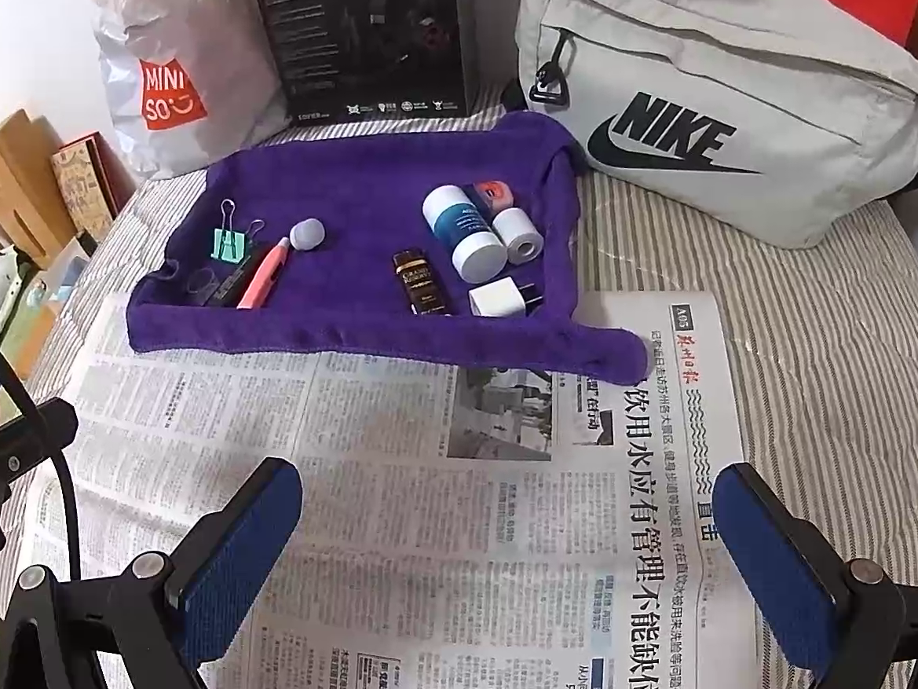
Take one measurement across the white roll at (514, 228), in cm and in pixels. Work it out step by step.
Physical size: about 4.2 cm
Opposite edges: (505, 209), (531, 260)
Size in pixels = sqrt((531 - 505)^2 + (260 - 209)^2) = 57 px
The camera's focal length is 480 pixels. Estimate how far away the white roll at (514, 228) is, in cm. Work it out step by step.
Distance from the camera = focal length * physical size / size in pixels = 480 * 4.2 / 57 = 35.4 cm
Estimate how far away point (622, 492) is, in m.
0.252
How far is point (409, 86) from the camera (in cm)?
45.8
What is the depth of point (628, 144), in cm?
36.5
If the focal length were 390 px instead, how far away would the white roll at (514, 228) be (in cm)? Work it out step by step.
Distance from the camera = focal length * physical size / size in pixels = 390 * 4.2 / 57 = 28.7 cm
